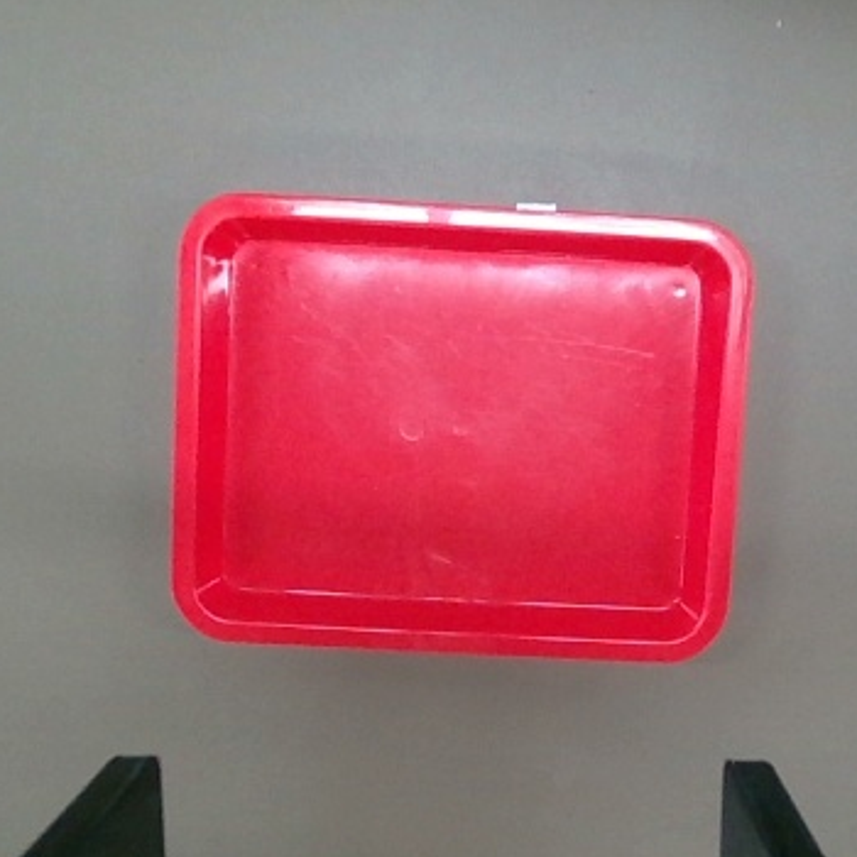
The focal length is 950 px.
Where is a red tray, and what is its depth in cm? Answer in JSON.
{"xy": [461, 417], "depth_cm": 58.7}
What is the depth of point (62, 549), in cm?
59.0
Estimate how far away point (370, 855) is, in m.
0.613
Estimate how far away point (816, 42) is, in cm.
57.2
